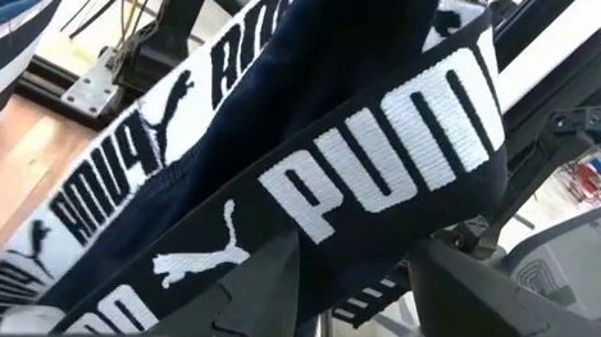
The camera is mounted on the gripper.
Tell me the sideways distance I'd have to cover to line up with the white-lettered waistband seen at x=391, y=160.
=> 0.7 centimetres to the right
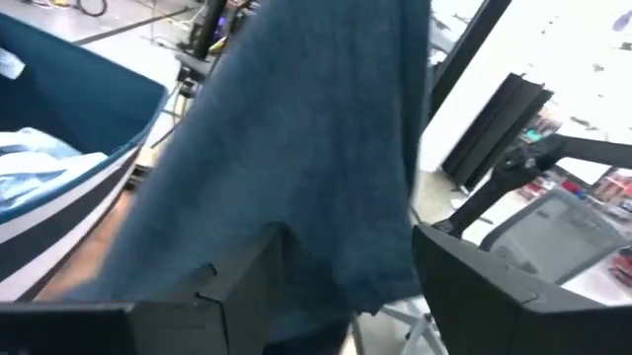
Tell me the sideways distance I'd have to cover to line up with the light blue shirt seen at x=30, y=163.
=> 34.6 centimetres to the left
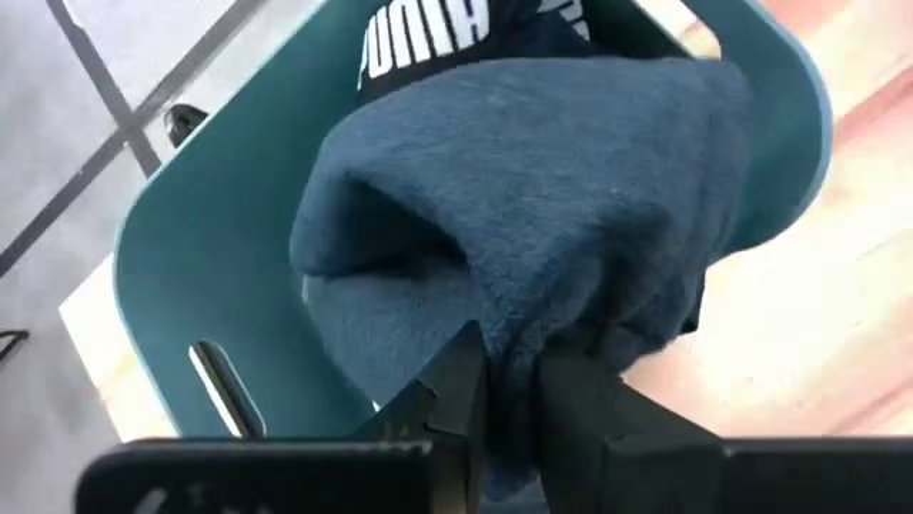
Tell me the sideways distance I'd have to cover to line up with the dark navy cloth seen at x=542, y=200.
=> 0.7 centimetres to the right
